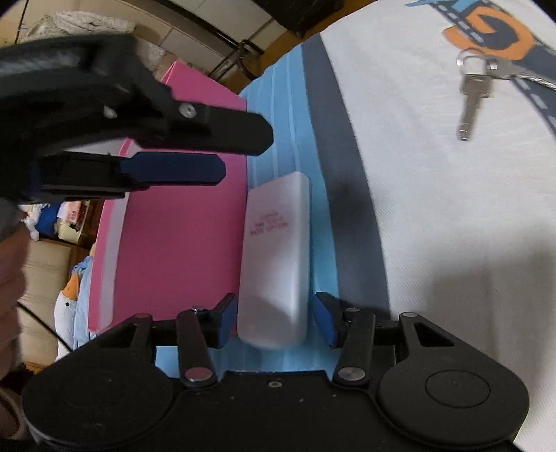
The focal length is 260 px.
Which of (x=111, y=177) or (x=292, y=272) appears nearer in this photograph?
(x=111, y=177)

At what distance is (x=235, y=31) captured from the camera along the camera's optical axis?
1.104 metres

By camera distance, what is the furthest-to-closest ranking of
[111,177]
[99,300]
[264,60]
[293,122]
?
[264,60] > [99,300] > [293,122] > [111,177]

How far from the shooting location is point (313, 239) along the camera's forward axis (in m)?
0.167

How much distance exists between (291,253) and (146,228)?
3.67 inches

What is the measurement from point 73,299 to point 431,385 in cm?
104.1

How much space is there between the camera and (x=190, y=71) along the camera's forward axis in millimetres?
224

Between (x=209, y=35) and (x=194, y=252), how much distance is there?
1723 millimetres

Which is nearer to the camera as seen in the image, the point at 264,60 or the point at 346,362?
the point at 346,362

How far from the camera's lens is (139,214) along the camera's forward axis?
14.7 centimetres

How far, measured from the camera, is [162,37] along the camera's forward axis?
1095 mm

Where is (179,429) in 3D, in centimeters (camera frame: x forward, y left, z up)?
(3.8, 1.9, -3.7)

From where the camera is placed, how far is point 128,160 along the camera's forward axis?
0.110 m

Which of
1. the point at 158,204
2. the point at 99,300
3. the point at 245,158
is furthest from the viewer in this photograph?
the point at 99,300

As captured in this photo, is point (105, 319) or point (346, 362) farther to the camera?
point (105, 319)

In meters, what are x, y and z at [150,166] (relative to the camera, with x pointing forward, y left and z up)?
(0.116, 0.061, 0.038)

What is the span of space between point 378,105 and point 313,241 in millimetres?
108

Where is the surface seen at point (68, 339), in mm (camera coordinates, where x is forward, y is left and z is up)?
(659, 738, -352)

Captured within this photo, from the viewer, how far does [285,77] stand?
0.251 metres

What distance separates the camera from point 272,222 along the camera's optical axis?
0.177 meters

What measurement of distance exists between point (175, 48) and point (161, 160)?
1.672m

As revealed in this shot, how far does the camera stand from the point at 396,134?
0.138m
